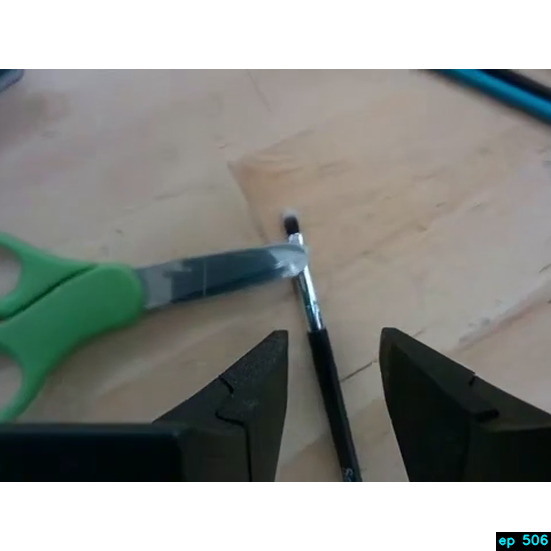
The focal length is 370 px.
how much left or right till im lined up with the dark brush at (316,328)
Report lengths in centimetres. 0.6 cm left
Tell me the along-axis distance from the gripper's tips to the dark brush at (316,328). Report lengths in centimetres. 0.8 cm
